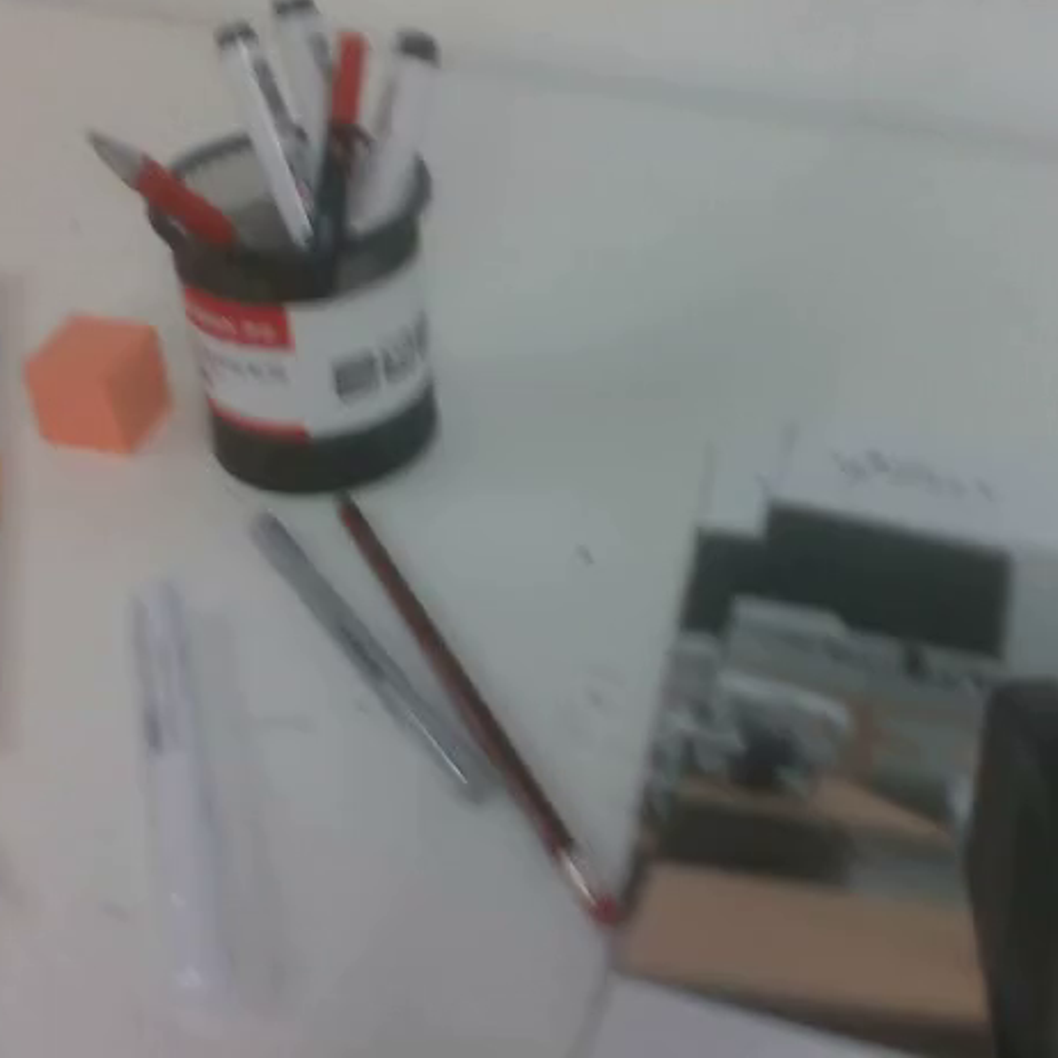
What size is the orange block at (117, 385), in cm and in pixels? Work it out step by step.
True span ≈ 5.3 cm
Edges: (25, 373), (168, 392)
Span in the image = √((168 - 25)² + (392 - 373)²) = 144 px
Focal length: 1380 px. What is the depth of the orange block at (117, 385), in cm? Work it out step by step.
Depth = focal length × true span / span in the image = 1380 × 5.3 / 144 = 50.8 cm
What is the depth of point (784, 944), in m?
0.341
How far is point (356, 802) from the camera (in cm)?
38.4
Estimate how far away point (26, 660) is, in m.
0.433
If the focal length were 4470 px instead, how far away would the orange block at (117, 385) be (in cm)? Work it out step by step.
Depth = focal length × true span / span in the image = 4470 × 5.3 / 144 = 164.5 cm
